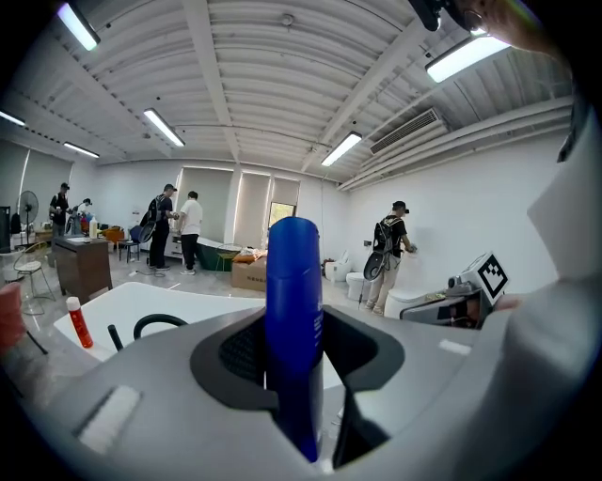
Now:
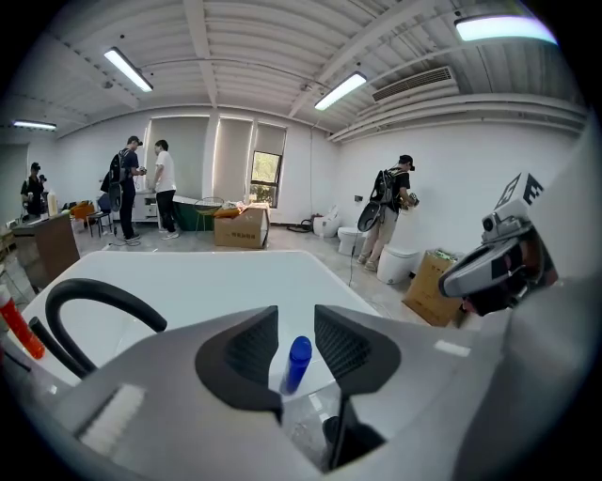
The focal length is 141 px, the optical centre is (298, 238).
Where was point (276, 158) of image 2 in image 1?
[290, 208]
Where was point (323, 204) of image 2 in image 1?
[334, 249]
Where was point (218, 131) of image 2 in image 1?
[240, 184]
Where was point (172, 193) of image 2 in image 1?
[195, 236]
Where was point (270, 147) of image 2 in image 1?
[285, 199]
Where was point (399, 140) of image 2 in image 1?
[400, 185]
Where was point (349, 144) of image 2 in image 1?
[357, 192]
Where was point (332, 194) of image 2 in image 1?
[343, 240]
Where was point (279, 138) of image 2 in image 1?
[294, 190]
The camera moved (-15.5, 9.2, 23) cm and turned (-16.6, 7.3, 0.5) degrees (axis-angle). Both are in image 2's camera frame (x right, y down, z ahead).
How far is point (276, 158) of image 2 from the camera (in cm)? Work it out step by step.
In image 1: (290, 208)
Lens distortion: too large to triangulate
Depth by eye: about 345.2 cm
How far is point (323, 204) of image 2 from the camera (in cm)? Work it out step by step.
In image 1: (334, 249)
Lens distortion: small
Corrected for the turn = (334, 249) rotated by (16.6, -7.3, -0.5) degrees = (316, 208)
Shift in x = 316 - 323 = -7 px, too small to triangulate
Depth by eye: about 407.2 cm
